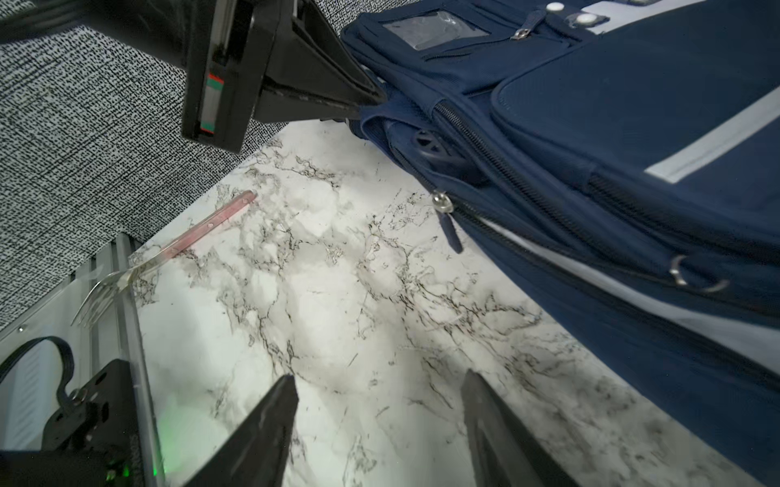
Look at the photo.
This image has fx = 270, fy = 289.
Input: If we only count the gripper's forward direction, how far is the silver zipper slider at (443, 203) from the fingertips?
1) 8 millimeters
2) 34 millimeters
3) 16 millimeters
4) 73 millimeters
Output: 4
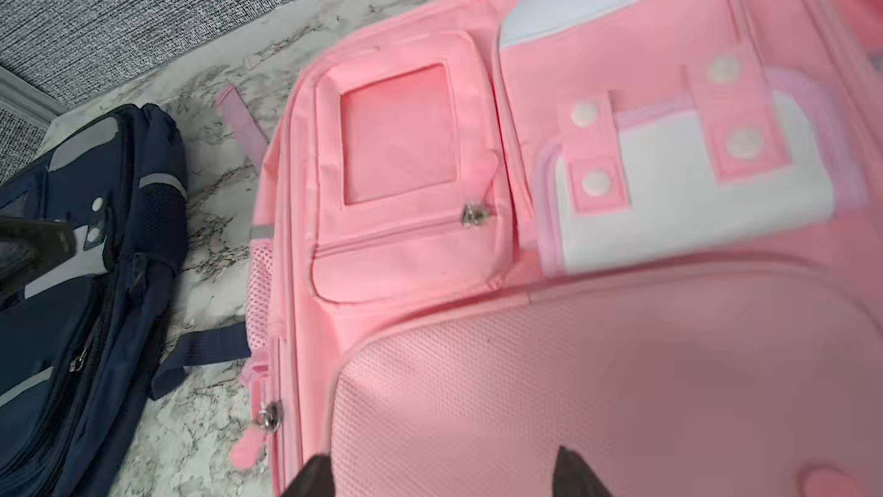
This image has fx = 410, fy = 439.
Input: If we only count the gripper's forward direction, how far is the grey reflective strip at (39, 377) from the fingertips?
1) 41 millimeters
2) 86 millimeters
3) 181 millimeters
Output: 3
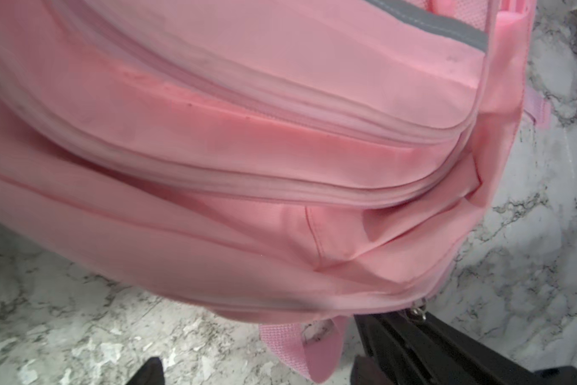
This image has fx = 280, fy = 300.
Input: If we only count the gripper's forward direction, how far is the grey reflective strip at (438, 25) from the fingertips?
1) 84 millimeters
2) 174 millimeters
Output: 1
